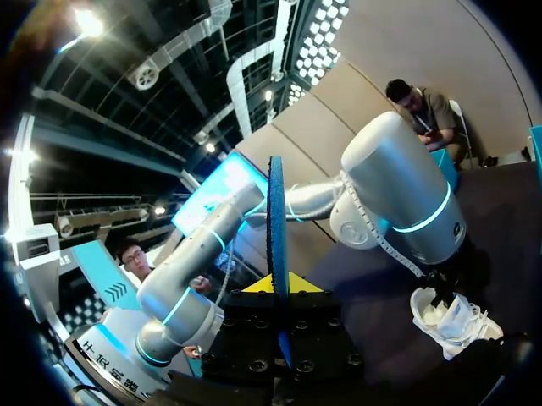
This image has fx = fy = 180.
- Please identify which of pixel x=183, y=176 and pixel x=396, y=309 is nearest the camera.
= pixel x=396, y=309
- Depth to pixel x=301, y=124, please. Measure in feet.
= 7.3
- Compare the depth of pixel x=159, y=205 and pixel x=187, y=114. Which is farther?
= pixel x=159, y=205
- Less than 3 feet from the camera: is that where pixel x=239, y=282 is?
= Nope
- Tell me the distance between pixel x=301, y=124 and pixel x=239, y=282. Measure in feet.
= 7.4
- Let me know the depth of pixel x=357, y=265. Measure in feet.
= 2.2
